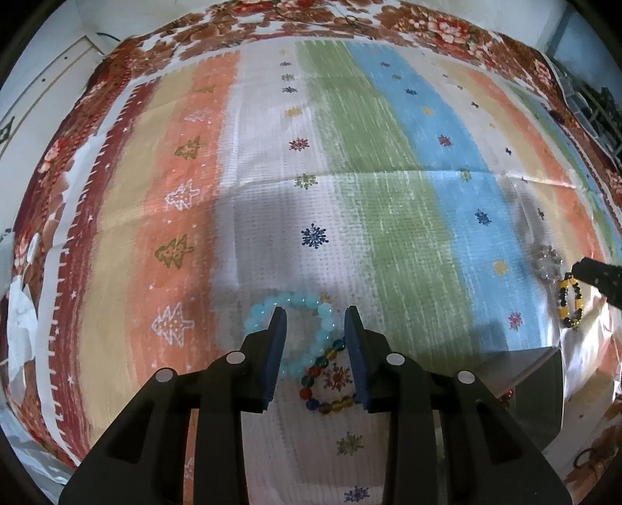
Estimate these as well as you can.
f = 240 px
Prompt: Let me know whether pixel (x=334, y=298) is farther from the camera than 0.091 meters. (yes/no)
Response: Yes.

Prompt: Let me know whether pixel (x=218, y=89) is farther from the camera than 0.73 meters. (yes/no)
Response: No.

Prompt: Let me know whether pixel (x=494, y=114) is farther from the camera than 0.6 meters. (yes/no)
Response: No.

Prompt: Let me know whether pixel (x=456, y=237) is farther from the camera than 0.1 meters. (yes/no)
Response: Yes.

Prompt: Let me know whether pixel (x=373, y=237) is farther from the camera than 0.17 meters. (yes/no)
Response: Yes.

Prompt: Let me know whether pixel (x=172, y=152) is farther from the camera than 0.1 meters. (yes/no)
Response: Yes.

